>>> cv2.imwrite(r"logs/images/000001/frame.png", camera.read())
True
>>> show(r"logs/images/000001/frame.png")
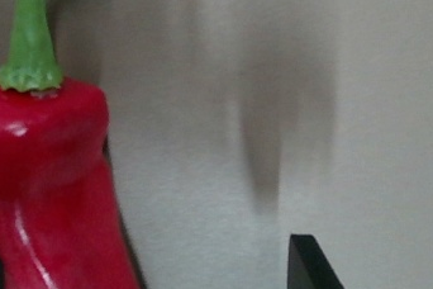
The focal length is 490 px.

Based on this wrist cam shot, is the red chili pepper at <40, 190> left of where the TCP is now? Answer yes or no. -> yes
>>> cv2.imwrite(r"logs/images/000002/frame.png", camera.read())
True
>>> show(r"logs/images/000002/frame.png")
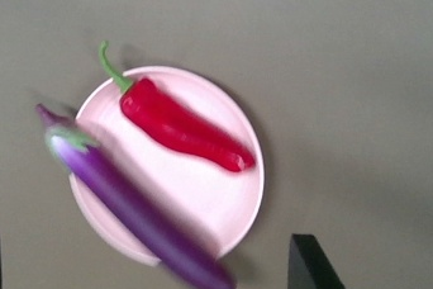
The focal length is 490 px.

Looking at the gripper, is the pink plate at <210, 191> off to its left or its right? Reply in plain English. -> Right, no doubt.
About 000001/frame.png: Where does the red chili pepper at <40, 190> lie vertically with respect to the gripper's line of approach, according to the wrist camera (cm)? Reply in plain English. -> 4 cm up.
